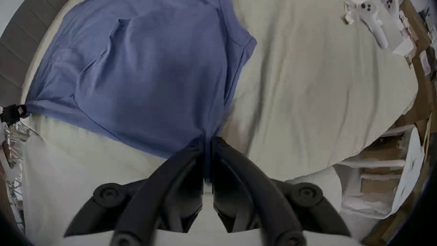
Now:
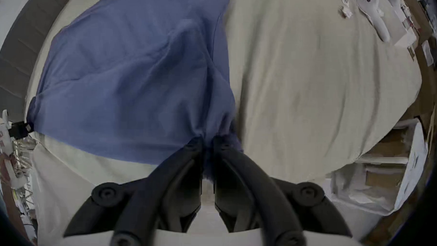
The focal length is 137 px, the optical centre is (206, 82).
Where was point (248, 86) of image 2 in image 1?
[266, 78]
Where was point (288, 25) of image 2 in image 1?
[298, 27]
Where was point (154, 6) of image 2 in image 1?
[171, 0]
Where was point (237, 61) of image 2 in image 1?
[255, 55]
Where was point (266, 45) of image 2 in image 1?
[280, 43]
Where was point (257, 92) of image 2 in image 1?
[275, 83]
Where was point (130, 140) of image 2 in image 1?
[143, 130]
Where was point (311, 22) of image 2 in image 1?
[318, 25]
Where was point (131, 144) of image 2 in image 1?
[143, 134]
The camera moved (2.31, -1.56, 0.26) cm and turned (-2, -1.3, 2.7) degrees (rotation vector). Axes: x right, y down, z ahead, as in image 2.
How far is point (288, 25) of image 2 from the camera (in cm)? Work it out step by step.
Same point in image 1: (298, 27)
Lens distortion: too large to triangulate
Depth ≈ 14.3 cm
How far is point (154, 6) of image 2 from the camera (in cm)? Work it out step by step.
Same point in image 1: (171, 0)
Lens distortion: too large to triangulate
Depth ≈ 17.8 cm
